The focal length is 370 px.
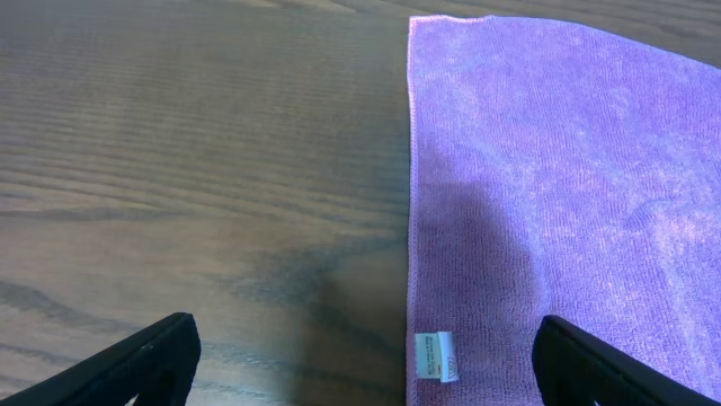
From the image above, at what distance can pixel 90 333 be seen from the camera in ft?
0.603

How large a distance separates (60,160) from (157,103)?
2.65 inches

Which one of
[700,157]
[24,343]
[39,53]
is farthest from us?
[39,53]

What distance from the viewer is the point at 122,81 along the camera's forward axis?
253 mm

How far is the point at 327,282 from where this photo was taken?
0.648 feet

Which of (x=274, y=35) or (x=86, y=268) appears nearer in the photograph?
(x=86, y=268)

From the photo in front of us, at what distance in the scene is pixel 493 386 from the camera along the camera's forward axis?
0.583 feet

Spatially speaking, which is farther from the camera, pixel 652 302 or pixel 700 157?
pixel 700 157

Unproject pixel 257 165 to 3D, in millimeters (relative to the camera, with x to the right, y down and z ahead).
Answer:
(-66, -24, 227)

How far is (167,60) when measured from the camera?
0.262 metres

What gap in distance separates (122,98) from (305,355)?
0.210 metres

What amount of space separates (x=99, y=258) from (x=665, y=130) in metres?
0.362

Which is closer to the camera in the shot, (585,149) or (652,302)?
(652,302)

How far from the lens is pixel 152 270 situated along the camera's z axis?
19.8 cm

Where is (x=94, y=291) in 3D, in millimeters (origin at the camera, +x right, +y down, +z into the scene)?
(-143, 47, 192)

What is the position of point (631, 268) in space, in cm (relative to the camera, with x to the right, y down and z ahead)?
(15.0, 3.7, 20.3)

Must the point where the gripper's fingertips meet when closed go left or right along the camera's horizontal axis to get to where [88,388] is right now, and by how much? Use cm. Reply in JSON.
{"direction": "left", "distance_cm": 4.4}

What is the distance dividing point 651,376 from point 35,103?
33.9cm

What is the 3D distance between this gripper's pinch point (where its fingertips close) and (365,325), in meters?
0.098

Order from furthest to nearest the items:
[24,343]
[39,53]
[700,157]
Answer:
[39,53]
[700,157]
[24,343]

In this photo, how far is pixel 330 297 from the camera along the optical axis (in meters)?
0.194

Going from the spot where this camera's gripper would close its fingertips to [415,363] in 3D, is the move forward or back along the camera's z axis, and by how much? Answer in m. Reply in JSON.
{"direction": "forward", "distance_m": 0.086}

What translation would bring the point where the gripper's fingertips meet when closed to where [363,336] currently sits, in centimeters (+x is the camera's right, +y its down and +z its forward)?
(0.1, 3.4, 9.1)

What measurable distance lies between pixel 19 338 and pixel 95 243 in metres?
0.055

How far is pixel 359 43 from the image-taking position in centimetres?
27.3

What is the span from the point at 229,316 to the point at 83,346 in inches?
2.84

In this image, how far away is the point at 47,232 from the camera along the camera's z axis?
206 millimetres
